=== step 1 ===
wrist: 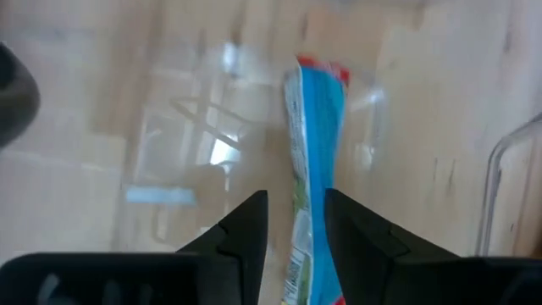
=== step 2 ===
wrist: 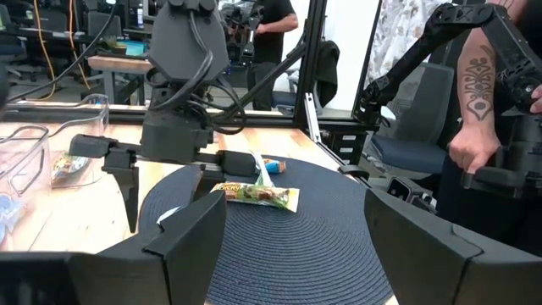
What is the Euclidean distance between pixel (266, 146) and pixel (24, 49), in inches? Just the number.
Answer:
150.2
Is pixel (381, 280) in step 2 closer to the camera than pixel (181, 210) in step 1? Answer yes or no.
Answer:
No.
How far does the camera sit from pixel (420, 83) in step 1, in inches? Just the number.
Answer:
6.3
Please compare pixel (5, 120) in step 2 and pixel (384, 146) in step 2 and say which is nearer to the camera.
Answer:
pixel (5, 120) in step 2
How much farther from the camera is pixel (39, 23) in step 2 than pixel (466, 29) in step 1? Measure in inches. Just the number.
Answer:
108.0
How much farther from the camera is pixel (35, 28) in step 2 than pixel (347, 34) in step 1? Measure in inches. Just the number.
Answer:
109.0
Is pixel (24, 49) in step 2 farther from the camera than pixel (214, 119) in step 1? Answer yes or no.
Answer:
Yes.
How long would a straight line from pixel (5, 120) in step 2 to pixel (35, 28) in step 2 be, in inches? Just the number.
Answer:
129.3
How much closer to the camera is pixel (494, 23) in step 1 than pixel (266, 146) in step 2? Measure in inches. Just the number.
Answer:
19.8
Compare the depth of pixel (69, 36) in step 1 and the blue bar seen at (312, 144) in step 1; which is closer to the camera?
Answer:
blue bar seen at (312, 144) in step 1
